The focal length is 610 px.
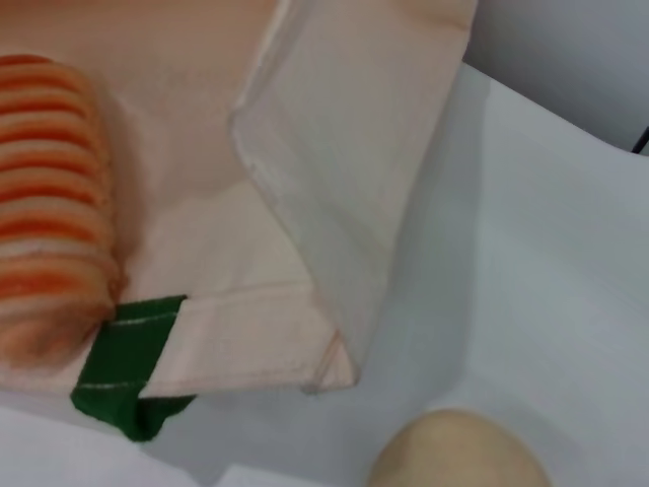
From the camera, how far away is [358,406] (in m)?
0.231

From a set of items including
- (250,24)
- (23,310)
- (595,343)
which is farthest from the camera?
(250,24)

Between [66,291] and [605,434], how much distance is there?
0.194m

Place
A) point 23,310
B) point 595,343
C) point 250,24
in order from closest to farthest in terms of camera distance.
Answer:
1. point 23,310
2. point 595,343
3. point 250,24

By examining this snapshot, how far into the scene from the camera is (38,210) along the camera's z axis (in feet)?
0.685

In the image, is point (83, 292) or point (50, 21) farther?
point (50, 21)

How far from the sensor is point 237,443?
0.737 feet

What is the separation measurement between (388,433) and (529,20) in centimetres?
22.4

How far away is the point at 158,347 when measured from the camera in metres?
0.181

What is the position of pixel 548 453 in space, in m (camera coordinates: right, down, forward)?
(0.077, 0.074, 0.222)

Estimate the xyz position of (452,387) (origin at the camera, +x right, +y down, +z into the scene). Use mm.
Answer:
(46, 54, 234)

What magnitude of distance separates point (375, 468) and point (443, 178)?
13.2 centimetres

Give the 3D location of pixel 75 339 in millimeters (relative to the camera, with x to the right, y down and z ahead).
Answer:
(-84, 31, 205)

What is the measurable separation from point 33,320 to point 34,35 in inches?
7.17

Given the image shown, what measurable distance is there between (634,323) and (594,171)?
0.243 ft

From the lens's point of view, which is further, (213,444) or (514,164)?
(514,164)

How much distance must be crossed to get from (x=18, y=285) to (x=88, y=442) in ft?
0.224

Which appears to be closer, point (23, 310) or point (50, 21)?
point (23, 310)

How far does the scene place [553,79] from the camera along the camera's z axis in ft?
1.097

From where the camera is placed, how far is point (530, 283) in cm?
25.5

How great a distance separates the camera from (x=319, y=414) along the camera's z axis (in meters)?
0.229

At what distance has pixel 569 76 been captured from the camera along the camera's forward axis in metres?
0.327

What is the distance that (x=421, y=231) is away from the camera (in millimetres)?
268
